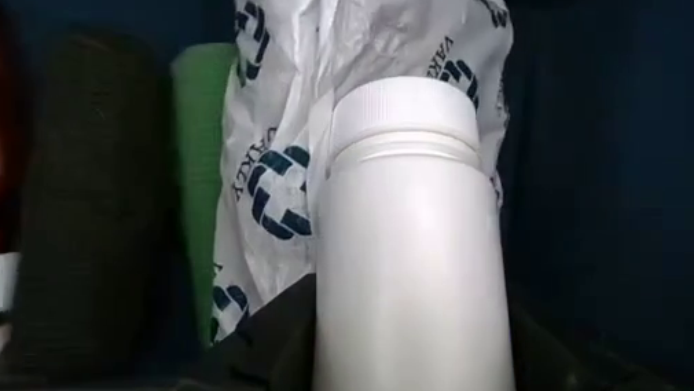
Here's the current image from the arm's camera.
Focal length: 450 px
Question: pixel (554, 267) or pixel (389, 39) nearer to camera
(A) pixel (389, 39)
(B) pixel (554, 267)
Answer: (A) pixel (389, 39)

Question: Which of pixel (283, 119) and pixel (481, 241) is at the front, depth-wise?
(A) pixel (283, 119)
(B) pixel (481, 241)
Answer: (B) pixel (481, 241)

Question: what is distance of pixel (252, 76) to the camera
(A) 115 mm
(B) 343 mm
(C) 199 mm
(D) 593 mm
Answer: (A) 115 mm

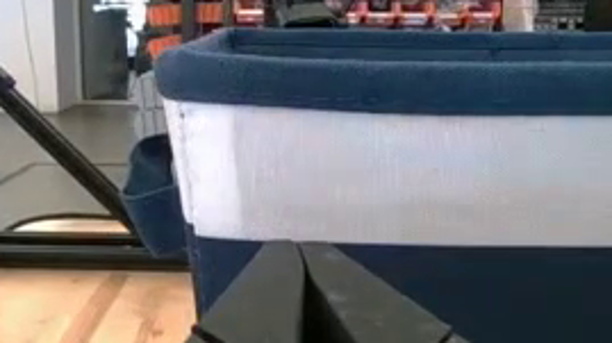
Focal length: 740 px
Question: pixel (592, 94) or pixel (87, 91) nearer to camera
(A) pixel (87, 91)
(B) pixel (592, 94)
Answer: (B) pixel (592, 94)

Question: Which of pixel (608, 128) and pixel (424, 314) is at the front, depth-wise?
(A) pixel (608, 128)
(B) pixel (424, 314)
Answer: (B) pixel (424, 314)

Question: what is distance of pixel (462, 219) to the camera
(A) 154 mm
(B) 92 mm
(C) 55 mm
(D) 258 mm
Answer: (A) 154 mm

